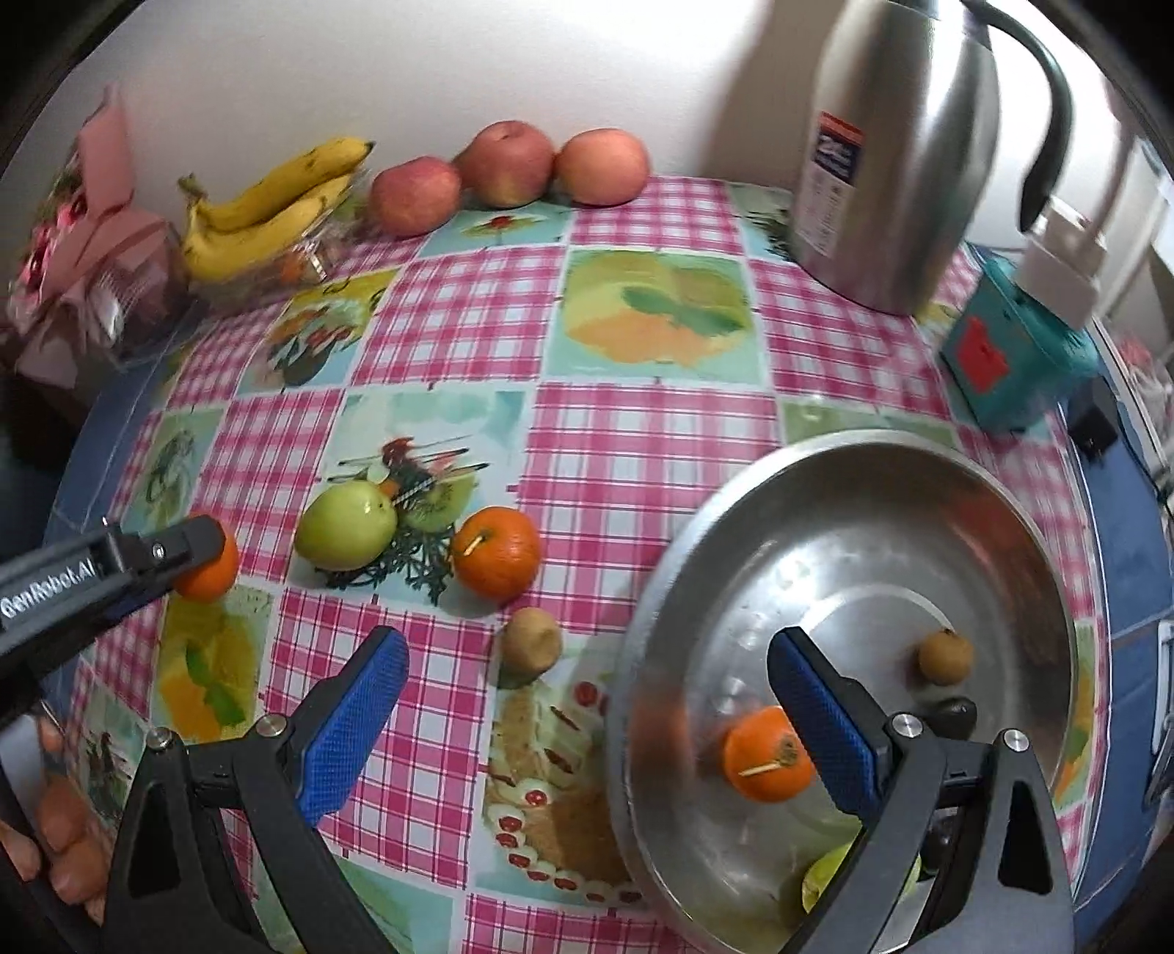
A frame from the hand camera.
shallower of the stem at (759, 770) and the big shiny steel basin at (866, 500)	stem
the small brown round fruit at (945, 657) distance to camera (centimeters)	13.5
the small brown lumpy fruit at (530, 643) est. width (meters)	0.023
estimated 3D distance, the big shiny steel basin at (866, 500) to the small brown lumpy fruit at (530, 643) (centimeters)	15.8
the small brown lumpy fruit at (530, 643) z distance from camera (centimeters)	15.7
